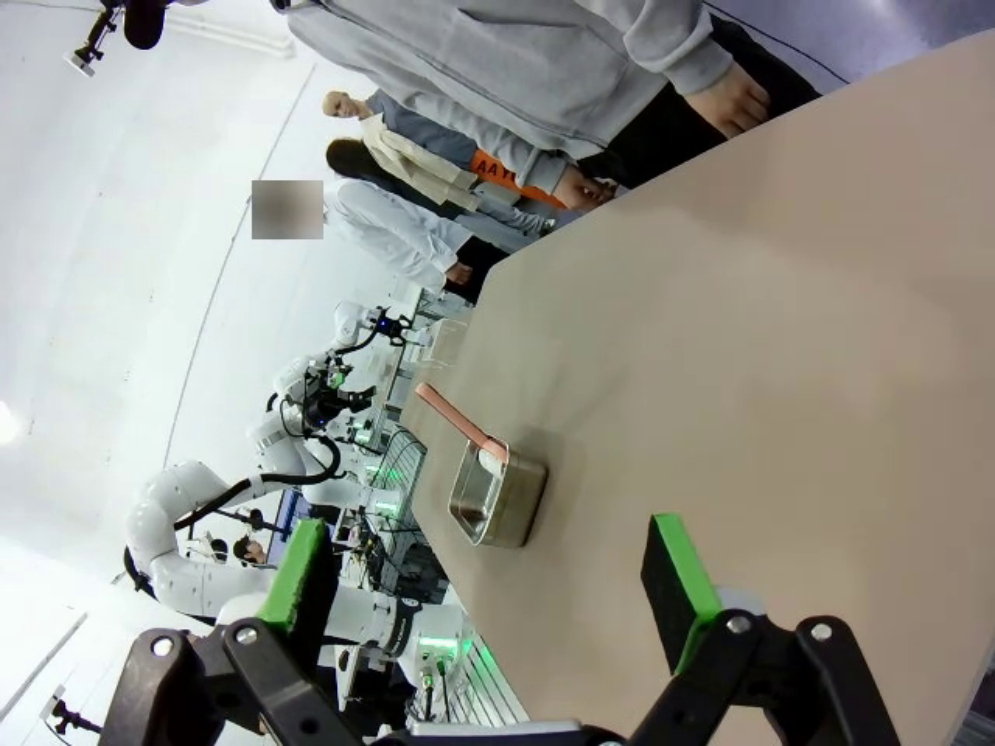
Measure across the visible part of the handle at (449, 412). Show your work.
Physical span ≈ 14.5 cm
Endpoints: (417, 385), (508, 461)
Apparent span = √((508 − 417)² + (461 − 385)²) = 119 px
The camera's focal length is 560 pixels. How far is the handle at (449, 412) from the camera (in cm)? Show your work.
Depth = focal length × physical span / apparent span = 560 × 14.5 / 119 = 68.2 cm
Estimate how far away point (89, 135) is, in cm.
328.1
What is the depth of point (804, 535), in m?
0.29
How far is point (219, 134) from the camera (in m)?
3.67
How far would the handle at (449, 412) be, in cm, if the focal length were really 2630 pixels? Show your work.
Depth = focal length × physical span / apparent span = 2630 × 14.5 / 119 = 320.5 cm
